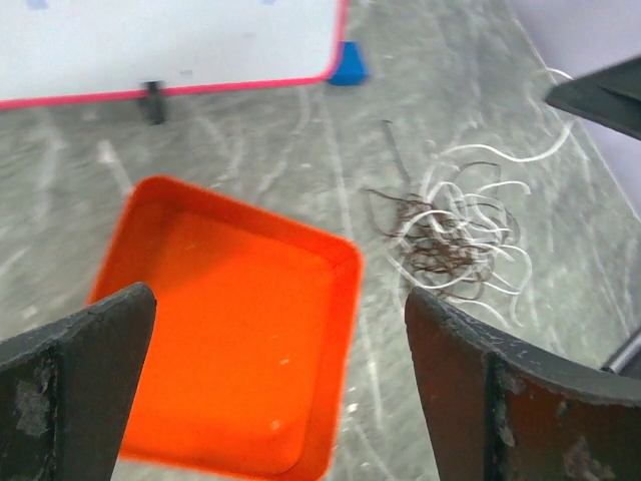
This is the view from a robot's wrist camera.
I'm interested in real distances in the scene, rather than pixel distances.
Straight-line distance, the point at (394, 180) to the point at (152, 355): 291 millimetres.
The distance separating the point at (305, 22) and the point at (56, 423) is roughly 366 millimetres.
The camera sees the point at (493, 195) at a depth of 517 millimetres.
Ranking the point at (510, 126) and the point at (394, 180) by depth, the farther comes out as the point at (510, 126).
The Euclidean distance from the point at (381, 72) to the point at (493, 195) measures 194 millimetres.
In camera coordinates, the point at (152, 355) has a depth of 316 millimetres.
